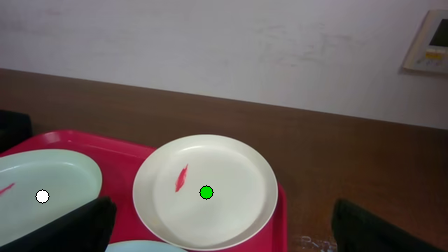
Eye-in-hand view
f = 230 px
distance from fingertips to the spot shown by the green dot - 22.5cm.
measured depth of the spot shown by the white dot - 28.9cm.
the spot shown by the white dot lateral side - Left.
